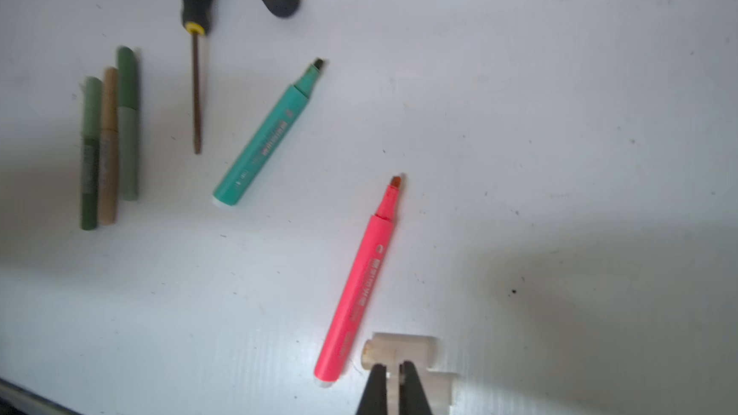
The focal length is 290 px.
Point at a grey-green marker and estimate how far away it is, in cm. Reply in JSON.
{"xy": [127, 158], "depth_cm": 24.4}
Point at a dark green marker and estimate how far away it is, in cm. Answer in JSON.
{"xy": [90, 189], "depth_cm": 25.4}
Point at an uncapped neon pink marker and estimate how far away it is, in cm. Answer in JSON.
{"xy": [358, 294], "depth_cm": 16.4}
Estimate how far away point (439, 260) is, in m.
0.164
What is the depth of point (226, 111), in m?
0.228
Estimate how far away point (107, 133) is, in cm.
25.5
